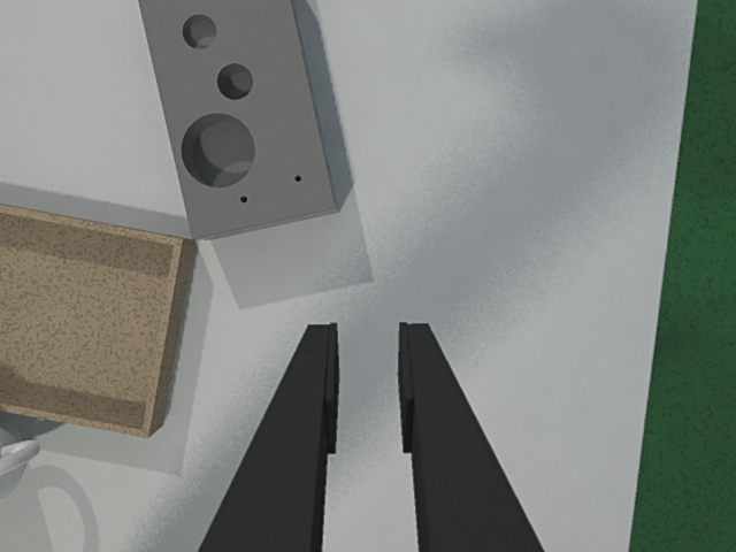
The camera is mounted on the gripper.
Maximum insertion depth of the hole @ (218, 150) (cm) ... 2.6 cm
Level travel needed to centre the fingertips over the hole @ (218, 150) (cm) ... 13.6 cm
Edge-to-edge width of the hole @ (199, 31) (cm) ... 2.3 cm
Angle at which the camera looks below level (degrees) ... 87°
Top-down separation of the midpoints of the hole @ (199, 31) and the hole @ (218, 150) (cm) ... 8.0 cm
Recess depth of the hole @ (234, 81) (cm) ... 2.0 cm
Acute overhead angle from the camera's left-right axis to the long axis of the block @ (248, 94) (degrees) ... 78°
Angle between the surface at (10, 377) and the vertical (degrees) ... 90°
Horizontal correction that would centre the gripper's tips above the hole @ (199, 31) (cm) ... 20.3 cm
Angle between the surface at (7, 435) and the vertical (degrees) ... 0°
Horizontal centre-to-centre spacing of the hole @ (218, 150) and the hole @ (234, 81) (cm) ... 4.7 cm
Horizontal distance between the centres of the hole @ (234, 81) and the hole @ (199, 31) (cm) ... 4.0 cm
